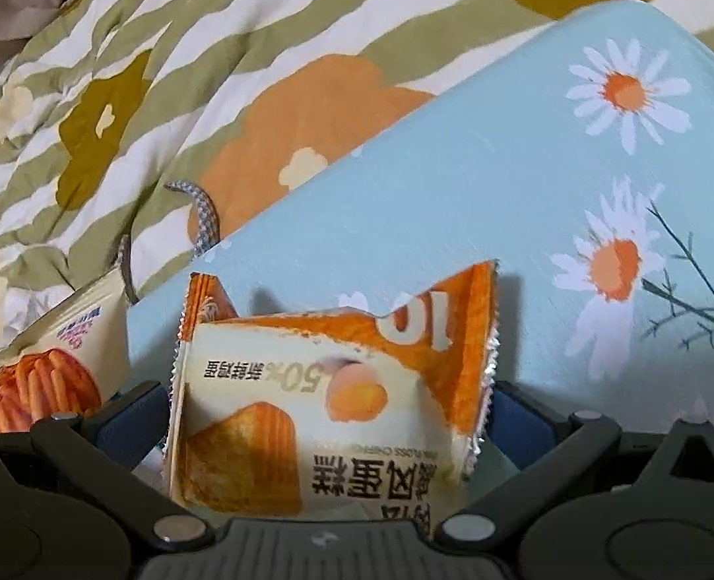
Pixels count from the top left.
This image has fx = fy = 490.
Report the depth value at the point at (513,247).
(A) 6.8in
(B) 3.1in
(A) 6.8in
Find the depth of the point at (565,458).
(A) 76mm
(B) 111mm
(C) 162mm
(A) 76mm
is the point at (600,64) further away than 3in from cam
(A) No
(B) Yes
(B) Yes
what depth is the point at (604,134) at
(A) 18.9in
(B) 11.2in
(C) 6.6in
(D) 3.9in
(C) 6.6in
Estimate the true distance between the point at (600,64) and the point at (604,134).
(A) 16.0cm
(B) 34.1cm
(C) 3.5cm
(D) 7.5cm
(C) 3.5cm
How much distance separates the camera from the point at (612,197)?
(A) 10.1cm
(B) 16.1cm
(B) 16.1cm
